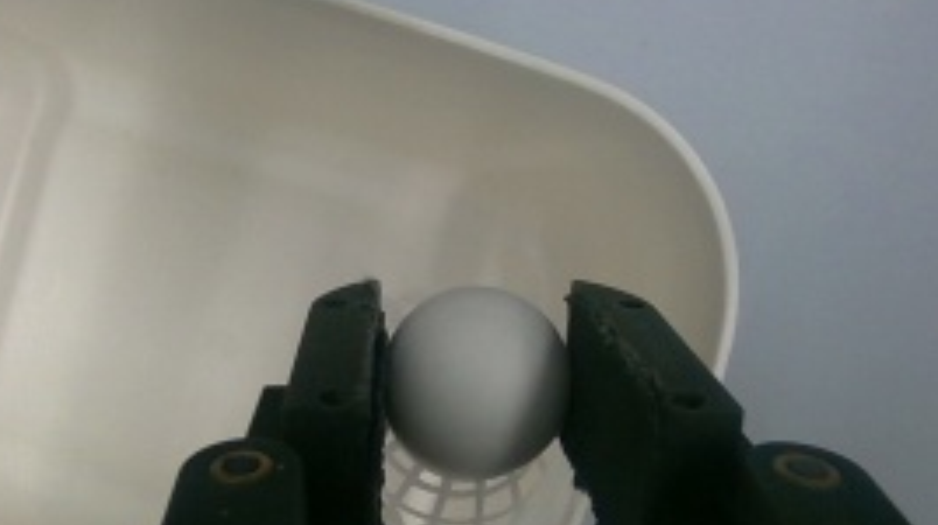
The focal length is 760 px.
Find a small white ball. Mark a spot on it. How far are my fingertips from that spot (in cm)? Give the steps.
Where the fingertips would meet: at (474, 347), depth ≈ 11.4 cm
Small white ball: at (477, 358), depth ≈ 9.8 cm
Ahead = object depth - fingertip depth = 9.8 - 11.4 = -1.6 cm
Right of the fingertips ≈ -0.1 cm
Down from the fingertips ≈ 0.0 cm
Straight-line distance = sqrt(ahead^2 + right^2 + down^2) = sqrt((-1.6)^2 + (-0.1)^2 + 0.0^2) = 1.6 cm
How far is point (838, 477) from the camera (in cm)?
6.9
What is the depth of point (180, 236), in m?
0.283
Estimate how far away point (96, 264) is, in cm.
28.8
